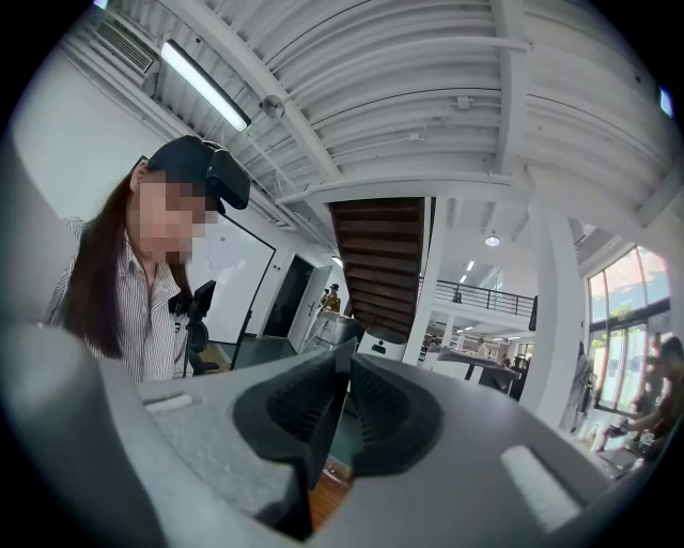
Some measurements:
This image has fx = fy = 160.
The camera depth at the point at (338, 241) is 2.5 meters.
Comparing the point at (391, 265) and the point at (465, 369), the more distant object is the point at (391, 265).
In the real scene, the point at (338, 241) and the point at (420, 141) are separated by 1.7 meters, point to point.
From the lens, the point at (420, 141) is about 1.1 meters away.
Comparing how far the point at (367, 335) and the point at (296, 339) are from the camera, the farther is the point at (296, 339).
The point at (465, 369) lies at a distance from the point at (296, 339) of about 3.2 meters.
The picture puts the point at (332, 236) at a depth of 3.1 meters.
The vector from the point at (367, 335) to the point at (332, 236) has a length of 2.0 meters.
